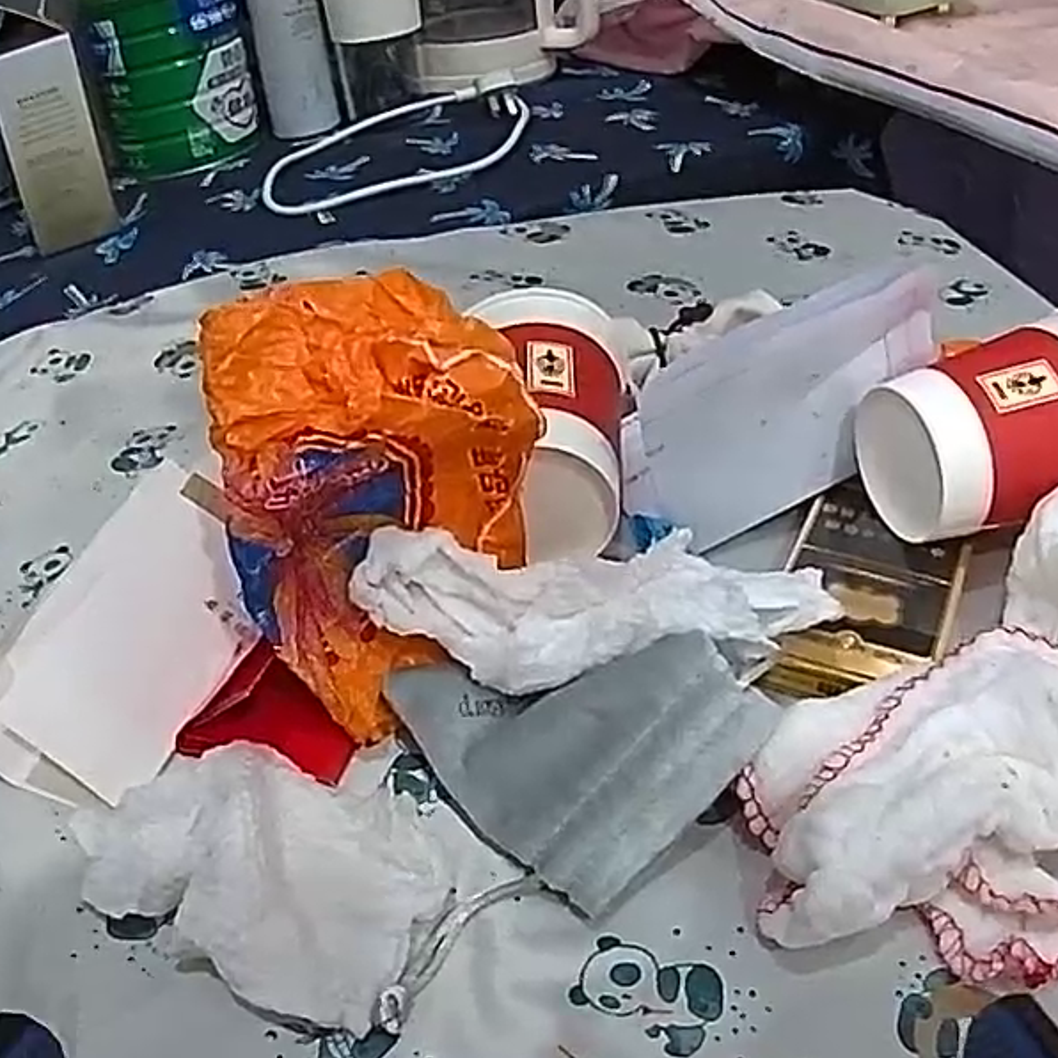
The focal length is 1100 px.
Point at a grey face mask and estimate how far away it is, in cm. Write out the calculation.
Position in the image: (586, 783)
Endpoints: (472, 822), (639, 650)
Span in pixels = √((639 - 472)² + (822 - 650)²) = 240 px
Real span ≈ 6.0 cm
Distance = focal length · real span / span in pixels = 1100 · 6.0 / 240 = 27.5 cm
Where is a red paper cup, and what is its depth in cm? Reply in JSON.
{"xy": [970, 439], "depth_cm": 29.2}
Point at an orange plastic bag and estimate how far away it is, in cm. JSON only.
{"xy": [359, 407], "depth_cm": 26.0}
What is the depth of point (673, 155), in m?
0.703
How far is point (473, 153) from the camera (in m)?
0.735
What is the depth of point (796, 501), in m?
0.348
